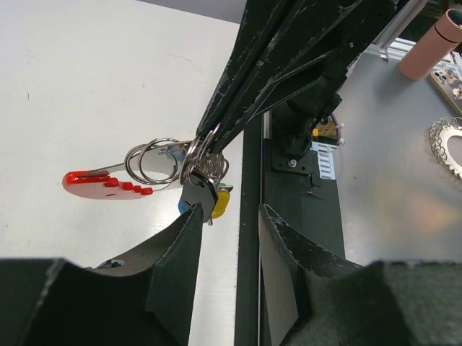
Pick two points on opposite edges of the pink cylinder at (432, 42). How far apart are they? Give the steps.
Real size ≈ 6.2 cm
Edge pixels: (424, 35), (446, 55)
Size in pixels = √((446 - 424)² + (55 - 35)²) = 30 px
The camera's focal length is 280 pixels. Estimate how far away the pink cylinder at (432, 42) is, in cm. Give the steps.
Depth = focal length × real size / size in pixels = 280 × 6.2 / 30 = 57.9 cm
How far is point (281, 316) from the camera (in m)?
0.081
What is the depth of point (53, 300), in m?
0.033
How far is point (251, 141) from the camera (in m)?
0.489
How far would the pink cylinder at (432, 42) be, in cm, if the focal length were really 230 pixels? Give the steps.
Depth = focal length × real size / size in pixels = 230 × 6.2 / 30 = 47.5 cm
